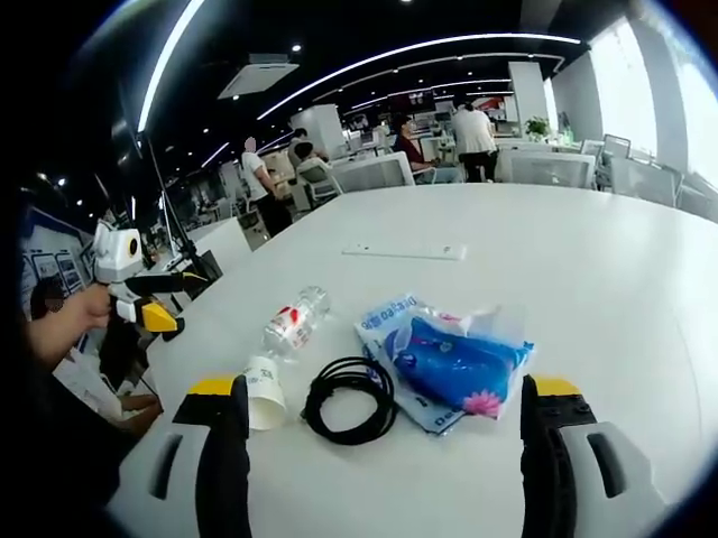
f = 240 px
Q: How far does the cup at (x=265, y=393) lie from the point of view of this shot? In inches, please. Roughly is fine.
A: 9 inches.
Q: Determine whether the blue packet at (x=453, y=363) is located at a distance greater than 10 inches from the camera. Reply YES or NO.
A: NO.
Q: camera to the point at (x=324, y=458) longer than camera to the white power strip at (x=404, y=252)? Reply YES or NO.
A: NO.
